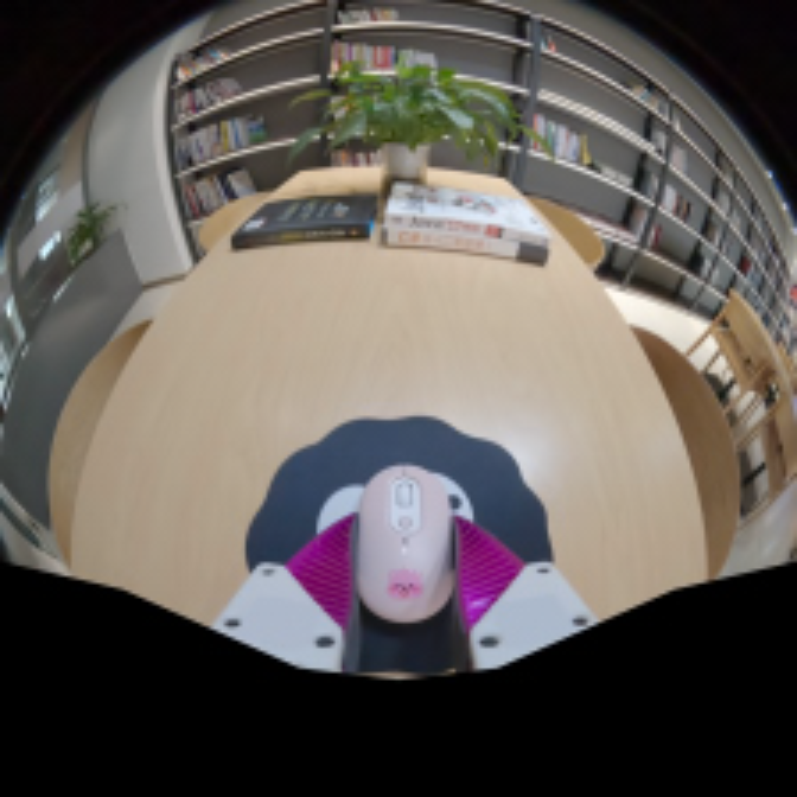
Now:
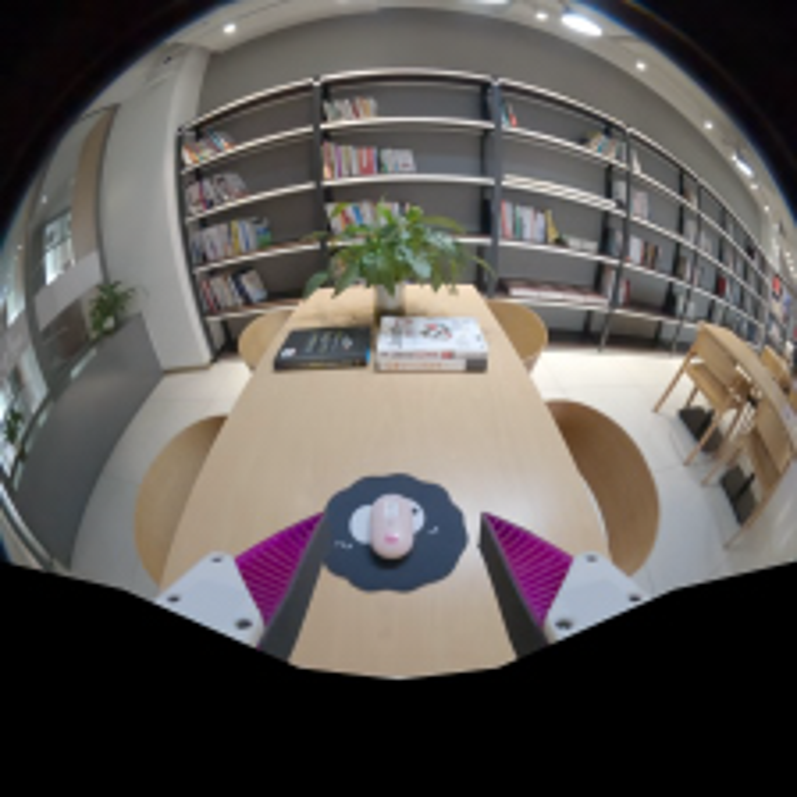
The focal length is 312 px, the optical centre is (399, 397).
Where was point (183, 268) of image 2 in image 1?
[165, 175]
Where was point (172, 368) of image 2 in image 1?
[151, 281]
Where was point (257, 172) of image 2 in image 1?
[256, 76]
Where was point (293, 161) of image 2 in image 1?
[297, 62]
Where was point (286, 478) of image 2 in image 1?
[211, 417]
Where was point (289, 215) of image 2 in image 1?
[288, 111]
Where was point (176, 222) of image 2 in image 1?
[161, 131]
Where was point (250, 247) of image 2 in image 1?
[241, 144]
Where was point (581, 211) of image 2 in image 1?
[618, 146]
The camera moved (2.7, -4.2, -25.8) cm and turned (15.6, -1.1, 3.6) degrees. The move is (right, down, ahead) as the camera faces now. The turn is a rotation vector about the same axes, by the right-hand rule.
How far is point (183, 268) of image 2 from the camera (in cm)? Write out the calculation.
In image 1: (165, 175)
Lens distortion: too large to triangulate
Estimated depth ≈ 175.9 cm
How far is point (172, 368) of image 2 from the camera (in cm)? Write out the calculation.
In image 1: (151, 281)
Lens distortion: too large to triangulate
Estimated depth ≈ 225.9 cm
